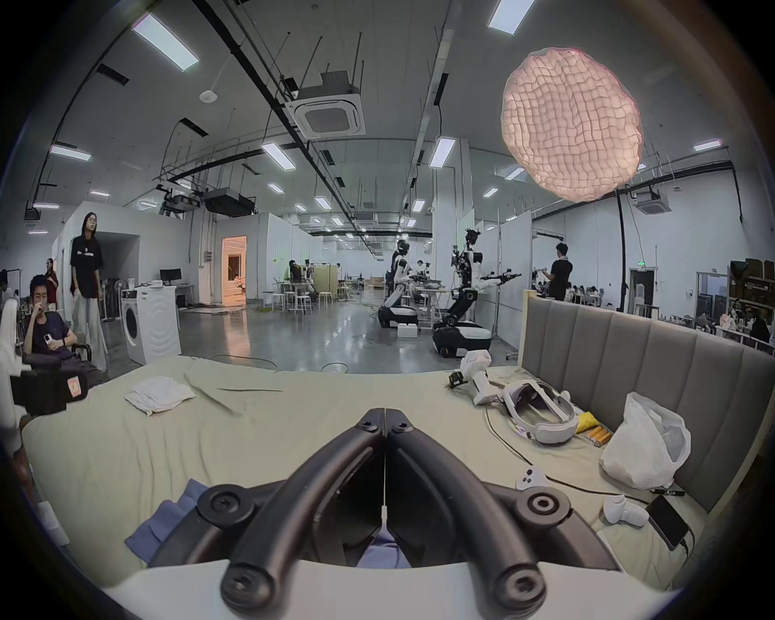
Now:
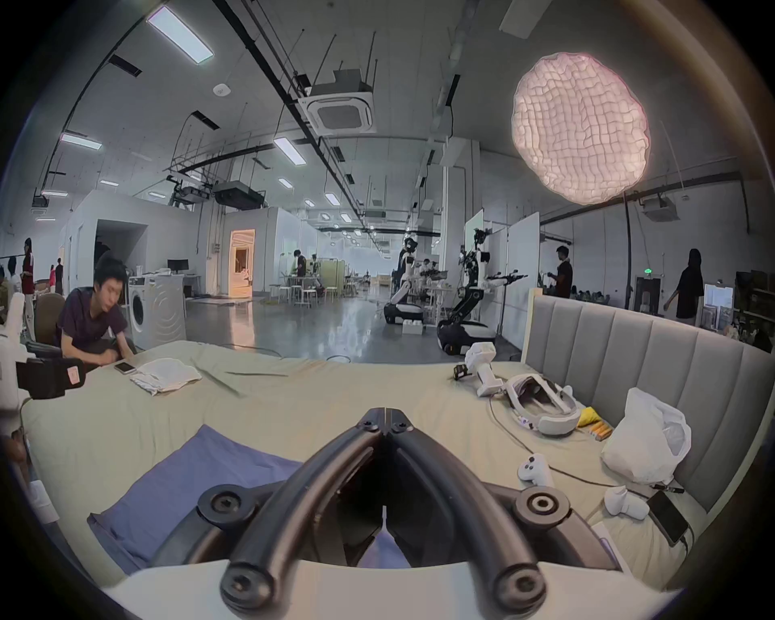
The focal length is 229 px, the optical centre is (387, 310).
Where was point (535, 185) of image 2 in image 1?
[527, 183]
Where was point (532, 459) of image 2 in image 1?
[530, 472]
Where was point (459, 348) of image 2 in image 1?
[454, 351]
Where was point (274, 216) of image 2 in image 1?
[265, 222]
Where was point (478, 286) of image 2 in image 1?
[472, 287]
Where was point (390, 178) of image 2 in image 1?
[381, 180]
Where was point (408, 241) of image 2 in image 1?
[400, 243]
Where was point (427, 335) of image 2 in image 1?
[422, 338]
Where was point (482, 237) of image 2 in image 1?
[474, 238]
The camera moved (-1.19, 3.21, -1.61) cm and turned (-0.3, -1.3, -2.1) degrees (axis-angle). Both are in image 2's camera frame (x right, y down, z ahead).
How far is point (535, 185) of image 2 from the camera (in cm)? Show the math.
Same point in image 1: (527, 183)
Lens distortion: too large to triangulate
Depth by eye ≈ 547.9 cm
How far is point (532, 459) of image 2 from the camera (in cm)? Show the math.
Same point in image 1: (530, 472)
Lens distortion: too large to triangulate
Depth by eye ≈ 34.9 cm
